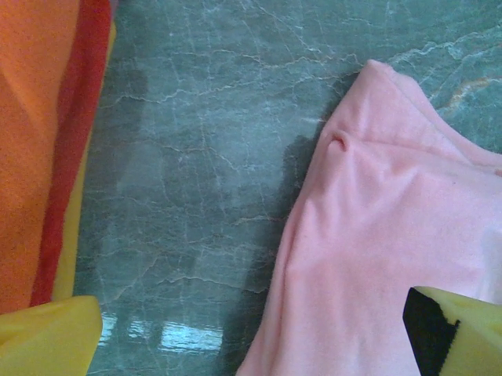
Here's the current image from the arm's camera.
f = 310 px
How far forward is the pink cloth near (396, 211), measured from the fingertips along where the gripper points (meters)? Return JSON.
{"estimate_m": 0.073}
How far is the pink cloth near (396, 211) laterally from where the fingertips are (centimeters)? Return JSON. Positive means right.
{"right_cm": 7.7}
